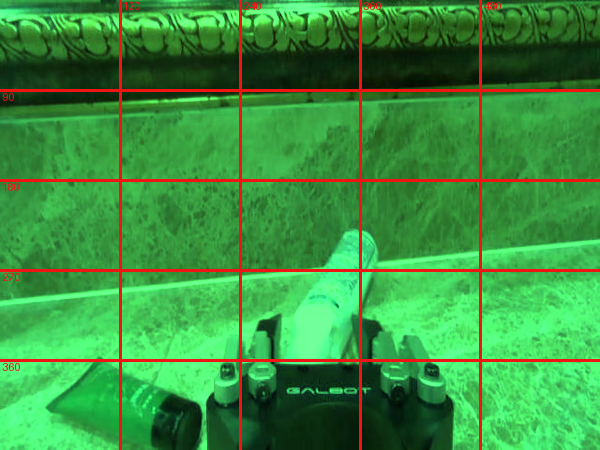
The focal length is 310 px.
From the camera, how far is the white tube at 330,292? 23.0 centimeters
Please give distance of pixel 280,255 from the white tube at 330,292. 7.9 centimeters
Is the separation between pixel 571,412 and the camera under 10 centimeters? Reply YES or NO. NO
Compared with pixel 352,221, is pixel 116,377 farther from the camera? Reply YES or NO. NO
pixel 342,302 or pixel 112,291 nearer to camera pixel 342,302
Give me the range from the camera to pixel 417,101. 26.4 centimeters
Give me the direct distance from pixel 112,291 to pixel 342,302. 22.0 centimeters
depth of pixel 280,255 29.4 centimeters
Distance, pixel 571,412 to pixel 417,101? 19.8 centimeters
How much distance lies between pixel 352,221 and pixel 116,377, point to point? 20.8 centimeters
